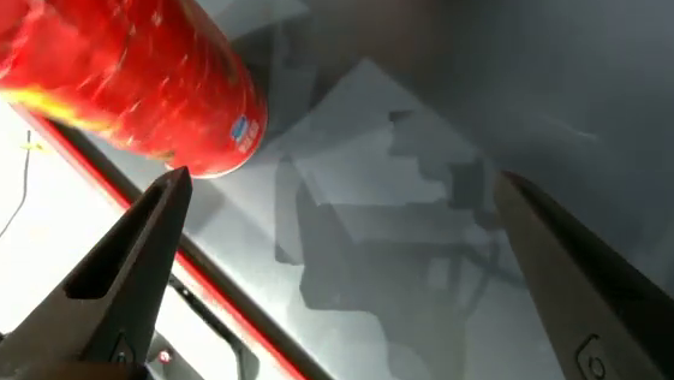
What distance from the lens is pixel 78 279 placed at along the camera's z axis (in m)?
0.077

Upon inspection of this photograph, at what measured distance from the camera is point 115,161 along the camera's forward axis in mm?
193

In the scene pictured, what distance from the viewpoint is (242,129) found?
0.542 feet

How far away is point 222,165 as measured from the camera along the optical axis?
17.4 centimetres

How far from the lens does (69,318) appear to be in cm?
6.8

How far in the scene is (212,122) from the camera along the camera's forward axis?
141 millimetres

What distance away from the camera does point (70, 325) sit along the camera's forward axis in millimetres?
66

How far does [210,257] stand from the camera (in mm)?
178

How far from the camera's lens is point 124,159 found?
0.639 ft
